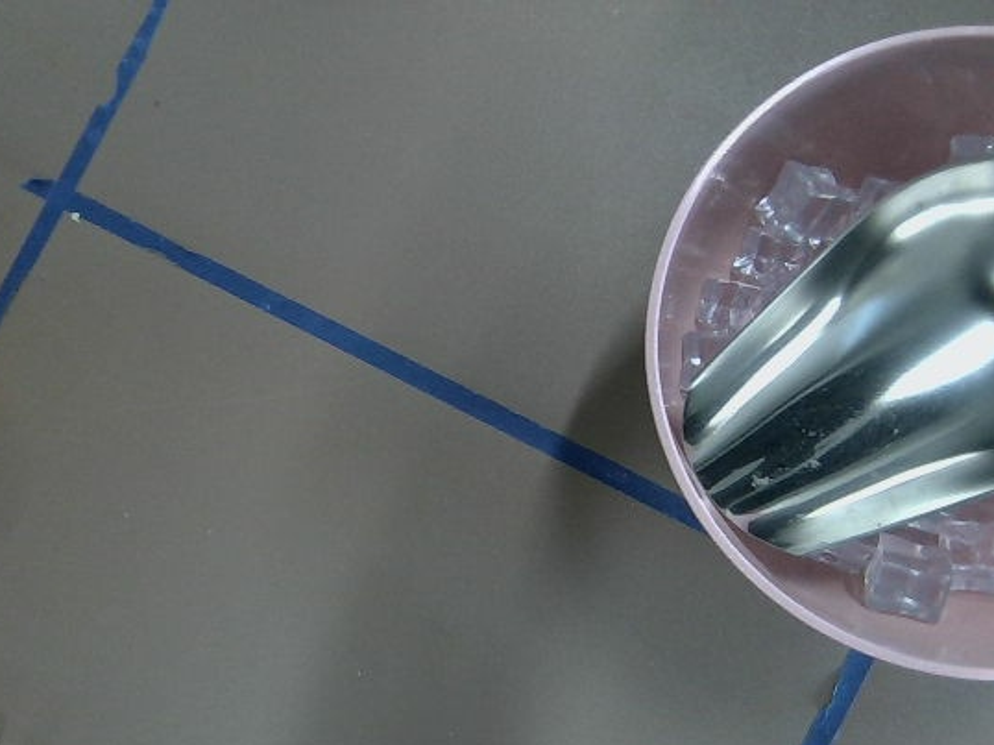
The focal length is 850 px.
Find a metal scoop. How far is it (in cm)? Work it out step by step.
Location: (893, 392)
Opposite edges: (850, 229), (945, 505)
Apparent size = √((945 − 850)² + (505 − 229)²) = 292 px
True size ≈ 9.5 cm
Depth = focal length × true size ÷ apparent size = 850 × 9.5 ÷ 292 = 27.7 cm
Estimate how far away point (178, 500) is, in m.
0.380
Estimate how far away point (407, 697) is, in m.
0.366
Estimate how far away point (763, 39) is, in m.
0.370
